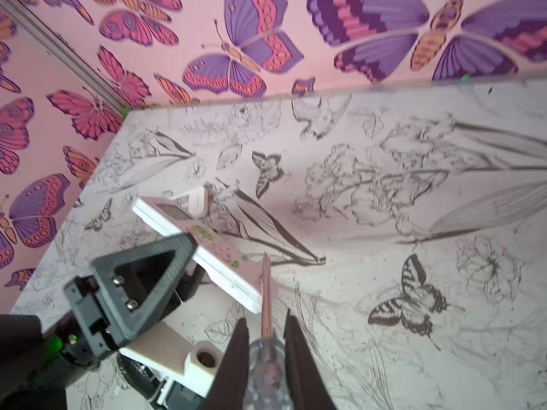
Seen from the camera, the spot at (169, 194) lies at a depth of 47 centimeters.
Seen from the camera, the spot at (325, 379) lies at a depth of 26 centimeters.
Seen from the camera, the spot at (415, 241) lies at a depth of 28 centimeters.
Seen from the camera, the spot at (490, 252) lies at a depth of 26 centimeters.
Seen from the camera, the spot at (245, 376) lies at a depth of 7 centimeters.
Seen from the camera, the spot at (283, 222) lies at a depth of 35 centimeters.
